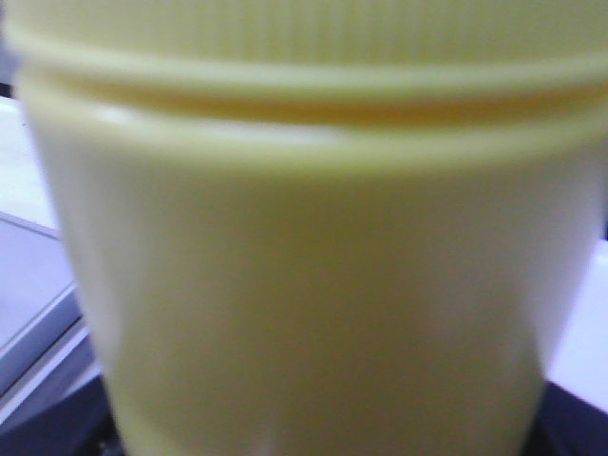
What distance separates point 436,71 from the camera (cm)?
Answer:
14.5
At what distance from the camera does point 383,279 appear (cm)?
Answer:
6.2
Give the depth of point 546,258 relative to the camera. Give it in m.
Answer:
0.137
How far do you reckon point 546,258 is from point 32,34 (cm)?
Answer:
20.2
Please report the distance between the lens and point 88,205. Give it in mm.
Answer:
147
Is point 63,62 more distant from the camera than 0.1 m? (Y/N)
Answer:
Y.
